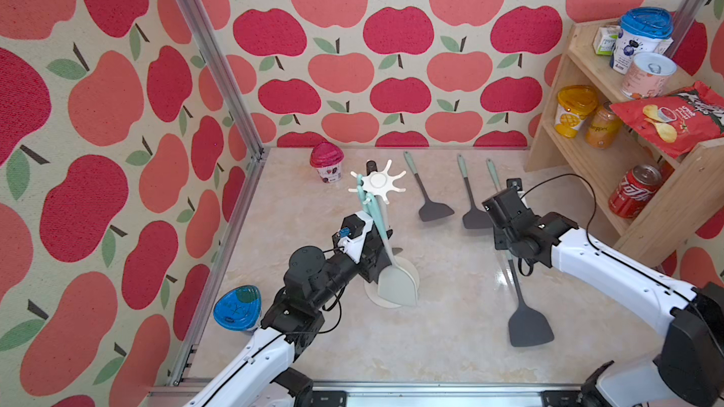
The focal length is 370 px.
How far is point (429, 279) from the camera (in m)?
0.942
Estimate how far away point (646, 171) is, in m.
0.736
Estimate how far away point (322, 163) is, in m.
1.072
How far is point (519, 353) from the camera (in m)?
0.831
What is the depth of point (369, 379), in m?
0.800
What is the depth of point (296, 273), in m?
0.575
